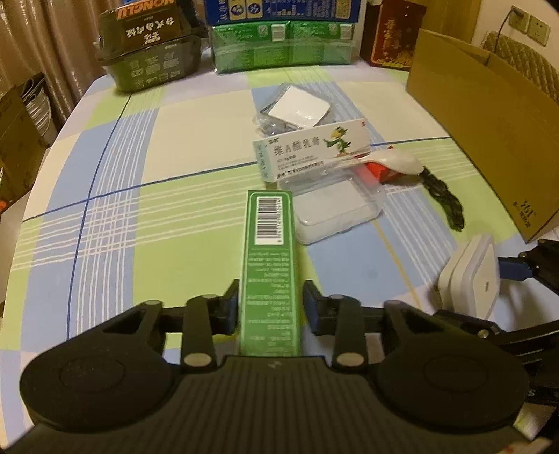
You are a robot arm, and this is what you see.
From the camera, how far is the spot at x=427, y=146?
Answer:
Close to 0.294 m.
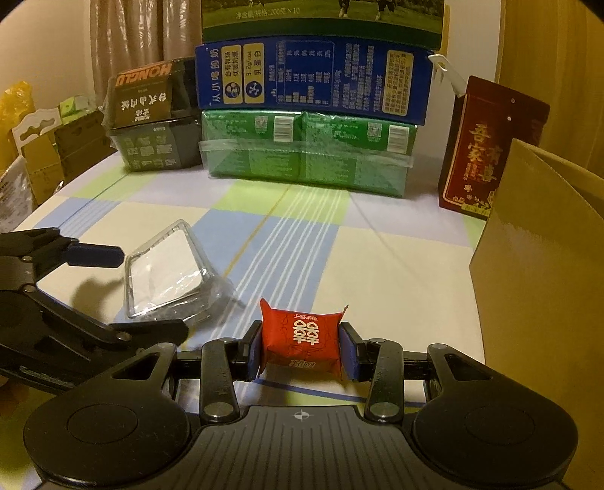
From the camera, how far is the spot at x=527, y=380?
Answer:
Close to 0.098 m.
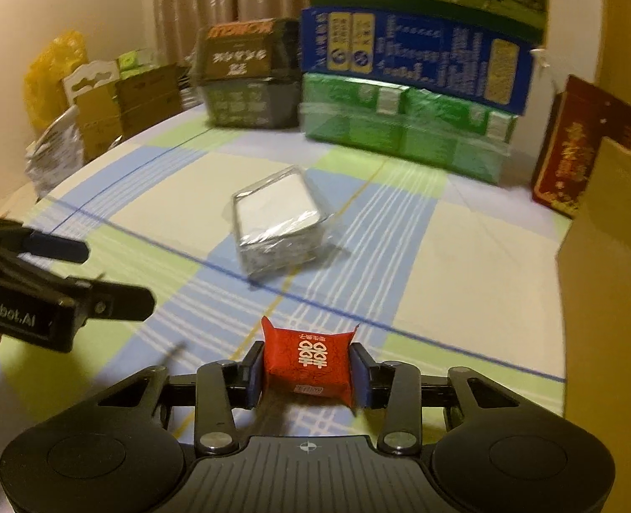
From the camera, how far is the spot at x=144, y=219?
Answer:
Close to 0.271 m.
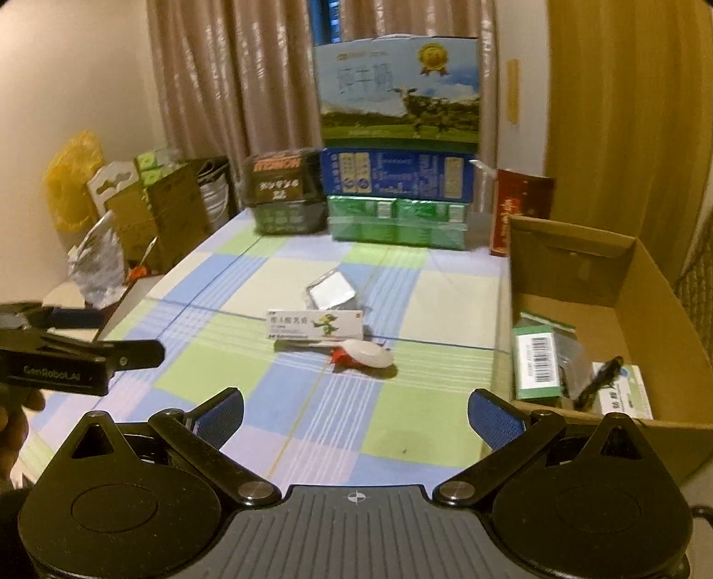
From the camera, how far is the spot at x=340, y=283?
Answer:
Close to 0.496 m.
